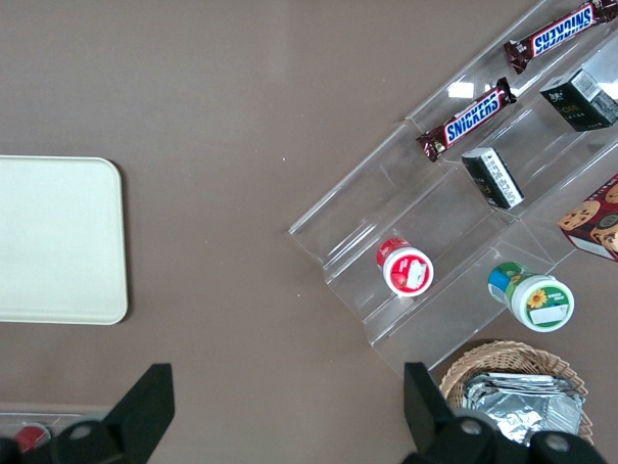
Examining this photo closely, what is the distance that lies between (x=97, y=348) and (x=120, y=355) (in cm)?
3.7

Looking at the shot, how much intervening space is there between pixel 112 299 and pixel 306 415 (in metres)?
0.36

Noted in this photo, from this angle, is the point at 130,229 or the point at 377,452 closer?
the point at 130,229

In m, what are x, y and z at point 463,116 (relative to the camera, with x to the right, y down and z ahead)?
(0.190, -0.143, 0.495)

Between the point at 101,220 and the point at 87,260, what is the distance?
6.8cm

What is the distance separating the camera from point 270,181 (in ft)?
1.98

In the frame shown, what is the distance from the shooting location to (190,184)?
60.9 cm

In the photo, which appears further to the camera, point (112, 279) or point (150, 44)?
point (112, 279)

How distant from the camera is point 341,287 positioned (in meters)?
0.62

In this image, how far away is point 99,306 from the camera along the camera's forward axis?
0.65 meters

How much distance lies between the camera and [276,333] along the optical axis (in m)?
0.64

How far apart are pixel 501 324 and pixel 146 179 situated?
587 millimetres

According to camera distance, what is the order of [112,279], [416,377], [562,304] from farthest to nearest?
1. [112,279]
2. [562,304]
3. [416,377]

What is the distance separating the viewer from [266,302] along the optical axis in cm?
63.5

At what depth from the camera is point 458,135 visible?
50.3 centimetres

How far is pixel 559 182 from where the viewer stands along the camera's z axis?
55.9 cm

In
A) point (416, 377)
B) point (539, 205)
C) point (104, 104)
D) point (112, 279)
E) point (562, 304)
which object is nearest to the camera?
point (416, 377)

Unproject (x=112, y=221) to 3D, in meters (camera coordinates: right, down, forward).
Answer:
(-0.297, -0.016, 0.622)

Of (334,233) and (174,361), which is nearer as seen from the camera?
(334,233)

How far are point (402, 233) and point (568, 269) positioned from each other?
25.7cm

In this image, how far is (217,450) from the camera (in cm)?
69.0

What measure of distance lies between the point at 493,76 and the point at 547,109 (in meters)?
0.09

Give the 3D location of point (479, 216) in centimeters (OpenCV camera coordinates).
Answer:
(25.4, -2.4, 59.9)
